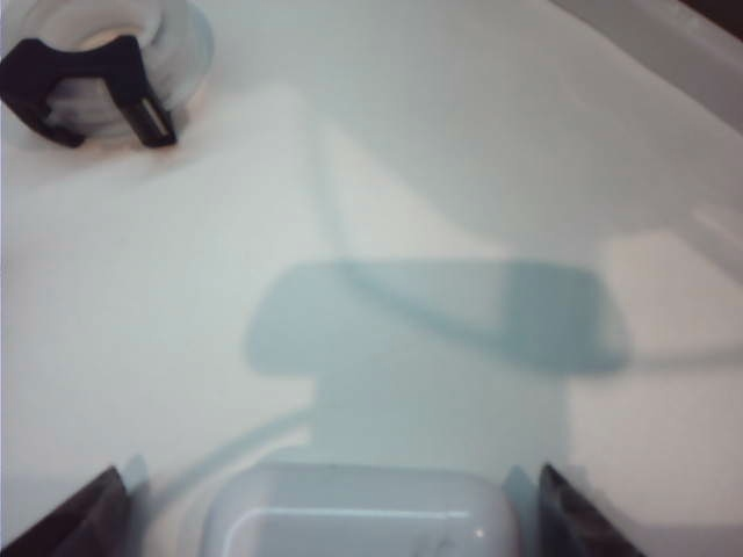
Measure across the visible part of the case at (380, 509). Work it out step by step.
Real size ≈ 5.4 cm
Endpoints: (208, 509), (511, 509)
Size in pixels = 511 - 208 = 303 px
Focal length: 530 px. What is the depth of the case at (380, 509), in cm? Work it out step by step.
Depth = focal length · real size / size in pixels = 530 · 5.4 / 303 = 9.4 cm
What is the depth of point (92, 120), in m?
0.12
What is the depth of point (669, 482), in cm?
9.9
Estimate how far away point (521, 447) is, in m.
0.10
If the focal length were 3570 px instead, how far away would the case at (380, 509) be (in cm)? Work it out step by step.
Depth = focal length · real size / size in pixels = 3570 · 5.4 / 303 = 63.6 cm
